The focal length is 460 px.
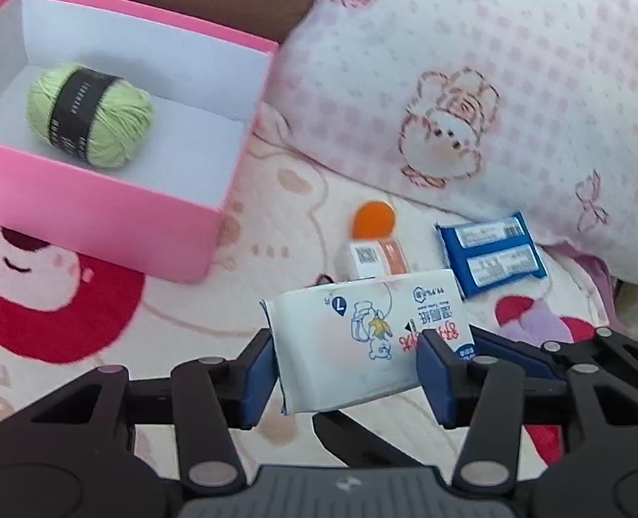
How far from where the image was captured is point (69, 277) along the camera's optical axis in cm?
33.1

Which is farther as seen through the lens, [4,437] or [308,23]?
[308,23]

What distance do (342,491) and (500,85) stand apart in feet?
1.603

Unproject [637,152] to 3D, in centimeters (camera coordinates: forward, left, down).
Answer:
(47.8, -40.4, -13.1)

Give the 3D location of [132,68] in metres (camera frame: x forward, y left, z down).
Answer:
(0.420, 0.195, -0.192)

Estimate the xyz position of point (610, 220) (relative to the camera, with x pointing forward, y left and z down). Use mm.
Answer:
(507, -371, -45)

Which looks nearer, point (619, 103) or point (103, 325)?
point (103, 325)

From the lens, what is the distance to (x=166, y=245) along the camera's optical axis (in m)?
0.317

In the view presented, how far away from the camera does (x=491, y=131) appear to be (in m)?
0.464

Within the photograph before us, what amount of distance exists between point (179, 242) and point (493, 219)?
1.184 feet

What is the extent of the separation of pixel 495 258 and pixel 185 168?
32.9 centimetres

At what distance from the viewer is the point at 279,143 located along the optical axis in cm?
46.9

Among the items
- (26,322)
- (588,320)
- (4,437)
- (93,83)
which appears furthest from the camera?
(588,320)

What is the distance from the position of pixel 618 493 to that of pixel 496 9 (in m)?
0.498

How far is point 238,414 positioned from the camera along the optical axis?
0.104 metres

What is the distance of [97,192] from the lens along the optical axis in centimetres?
27.3

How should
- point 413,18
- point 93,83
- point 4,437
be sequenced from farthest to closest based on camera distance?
point 413,18 → point 93,83 → point 4,437

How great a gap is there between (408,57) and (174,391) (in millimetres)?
434

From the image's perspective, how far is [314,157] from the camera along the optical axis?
18.44 inches

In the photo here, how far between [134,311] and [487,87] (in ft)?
1.342

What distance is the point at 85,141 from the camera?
1.147 ft

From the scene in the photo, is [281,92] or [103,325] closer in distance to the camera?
[103,325]

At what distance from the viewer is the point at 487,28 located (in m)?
0.426
